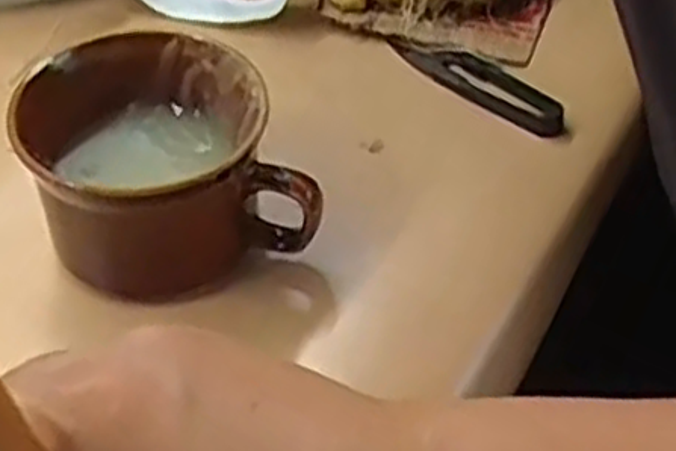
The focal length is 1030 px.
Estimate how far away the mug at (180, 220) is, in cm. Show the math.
Edge pixels: (96, 38), (202, 288)
Real size ≈ 10.0 cm
Size in the image = √((202 − 96)² + (288 − 38)²) = 272 px
Distance from the camera = focal length × real size ÷ size in the image = 1030 × 10.0 ÷ 272 = 37.9 cm
